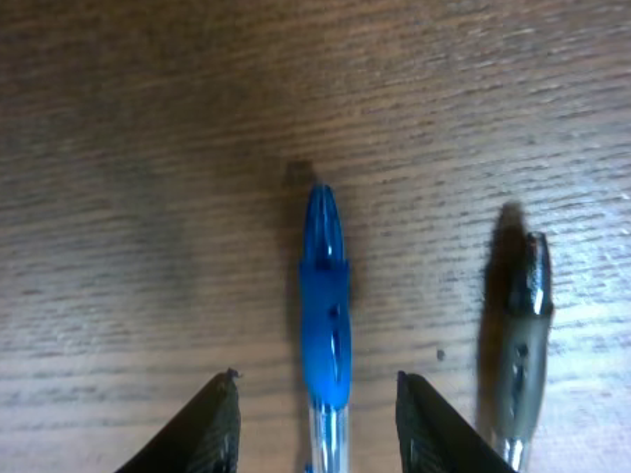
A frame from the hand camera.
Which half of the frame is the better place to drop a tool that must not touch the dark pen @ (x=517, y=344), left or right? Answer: left
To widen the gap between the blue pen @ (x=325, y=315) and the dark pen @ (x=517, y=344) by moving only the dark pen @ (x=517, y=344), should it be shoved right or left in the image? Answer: right
